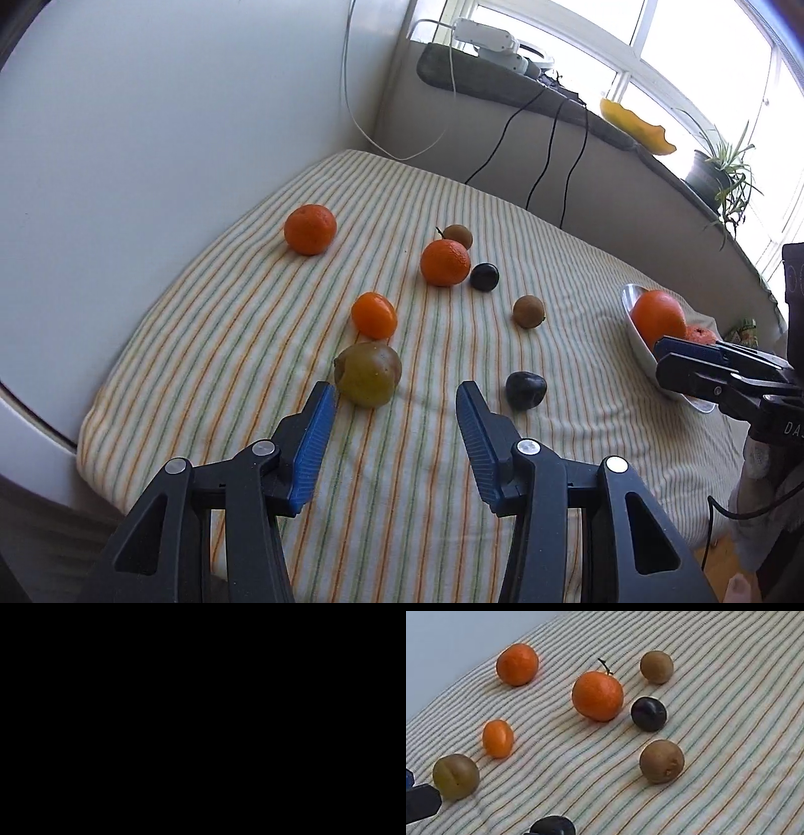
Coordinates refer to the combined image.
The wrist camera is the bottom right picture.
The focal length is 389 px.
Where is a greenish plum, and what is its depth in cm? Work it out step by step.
Location: (456, 777)
Edges: (448, 755), (464, 799)
Span in the image = √((464 - 448)² + (799 - 755)²) = 47 px
Physical span ≈ 3.2 cm
Distance from the camera = focal length · physical span / span in the image = 389 · 3.2 / 47 = 26.5 cm
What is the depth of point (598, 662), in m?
0.325
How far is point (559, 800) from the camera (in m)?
0.234
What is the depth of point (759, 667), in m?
0.270
